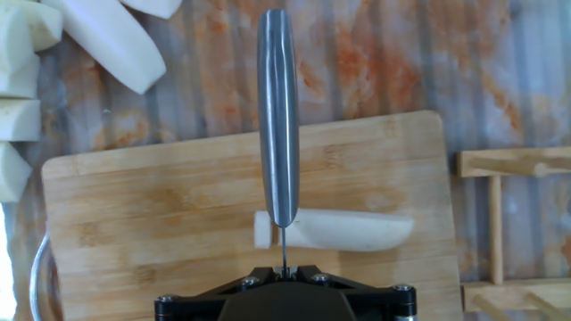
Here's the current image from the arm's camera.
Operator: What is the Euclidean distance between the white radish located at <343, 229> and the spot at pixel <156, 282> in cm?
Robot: 16.4cm
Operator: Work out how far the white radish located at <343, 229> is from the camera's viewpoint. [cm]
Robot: 31.7cm
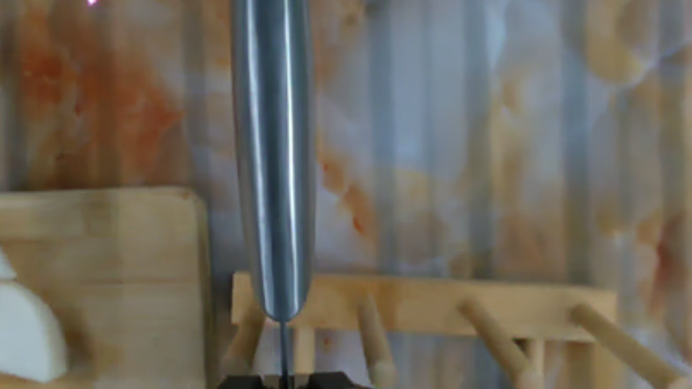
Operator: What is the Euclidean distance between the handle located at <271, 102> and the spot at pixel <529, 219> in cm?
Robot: 20.3cm
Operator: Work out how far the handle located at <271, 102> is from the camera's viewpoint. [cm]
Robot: 15.6cm
